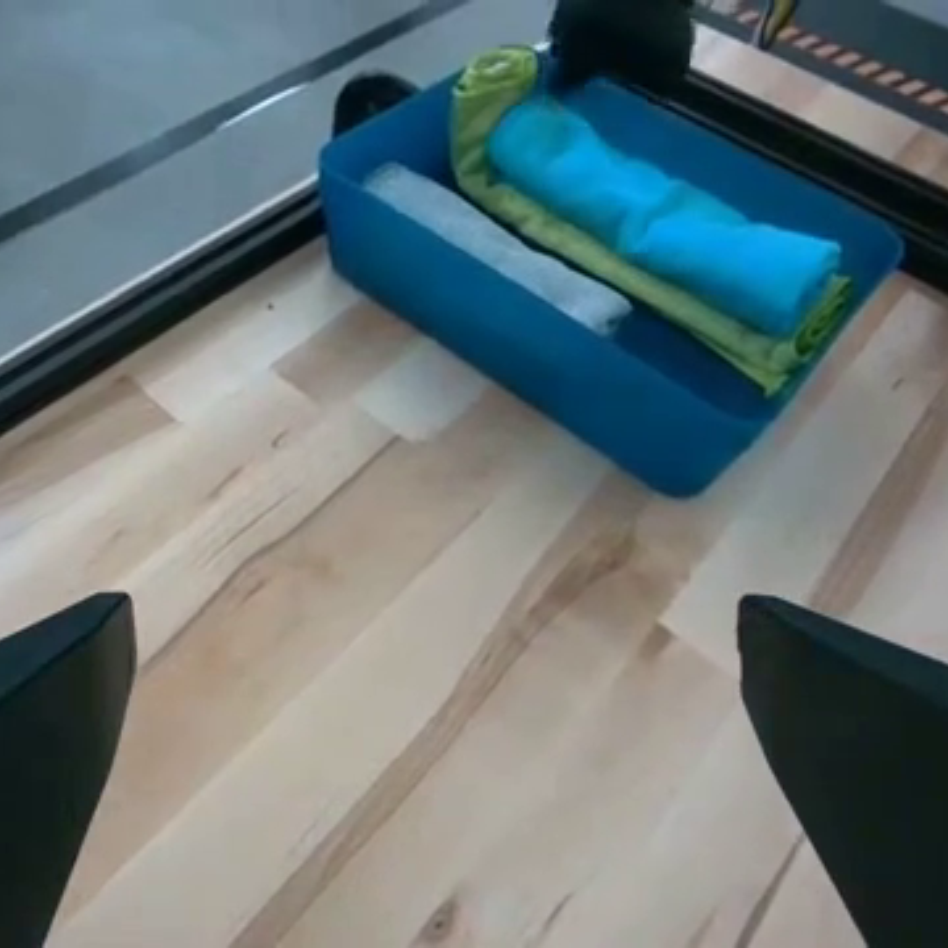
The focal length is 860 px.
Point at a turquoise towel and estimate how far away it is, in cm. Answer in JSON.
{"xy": [754, 267], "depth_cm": 38.7}
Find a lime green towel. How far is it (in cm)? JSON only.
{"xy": [501, 75], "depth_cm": 45.6}
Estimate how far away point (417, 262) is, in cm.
40.5
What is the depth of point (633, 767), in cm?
31.9
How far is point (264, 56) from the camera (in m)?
2.143
